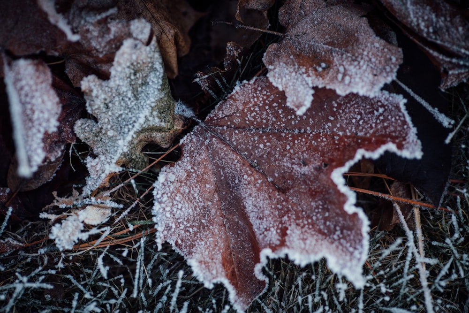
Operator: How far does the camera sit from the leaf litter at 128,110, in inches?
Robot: Roughly 5.7 inches.
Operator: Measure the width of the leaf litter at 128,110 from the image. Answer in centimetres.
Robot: 4.1 centimetres wide.
